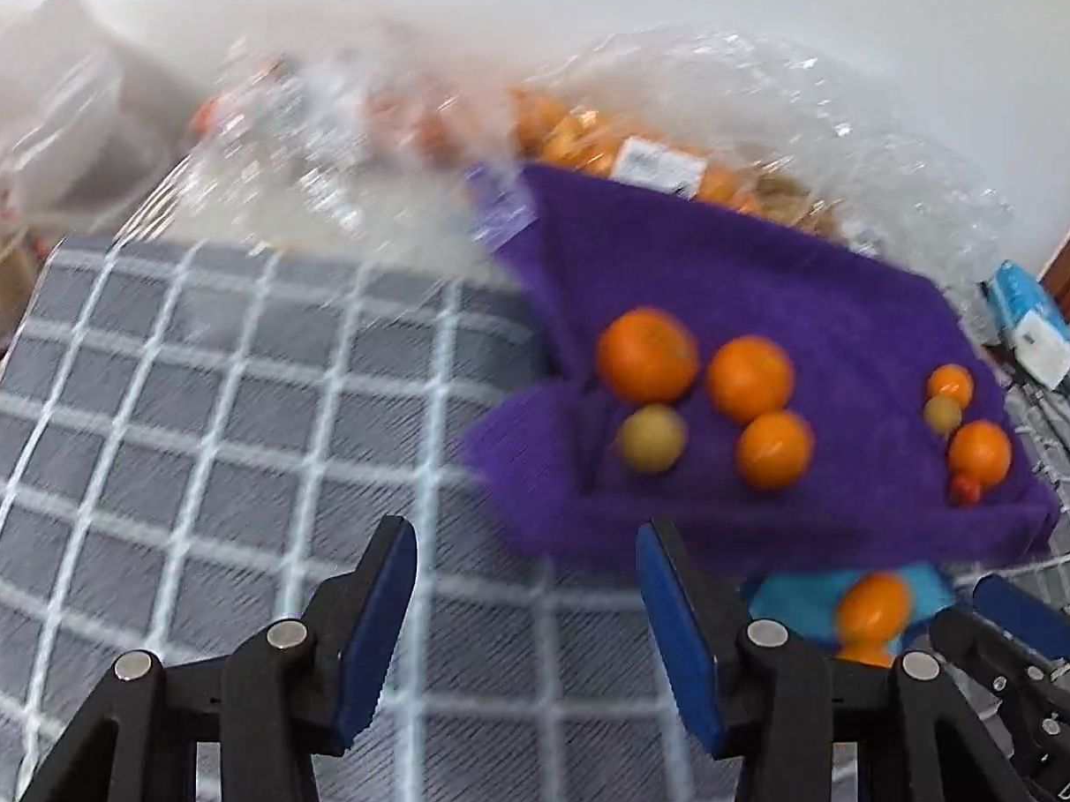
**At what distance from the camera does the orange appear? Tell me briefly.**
Depth: 16.8 cm.

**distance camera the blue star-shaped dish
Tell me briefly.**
It's about 19.0 cm away.

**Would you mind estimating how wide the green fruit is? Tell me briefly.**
2.7 cm, roughly.

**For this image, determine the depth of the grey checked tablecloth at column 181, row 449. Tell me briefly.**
Roughly 17.1 cm from the viewpoint.

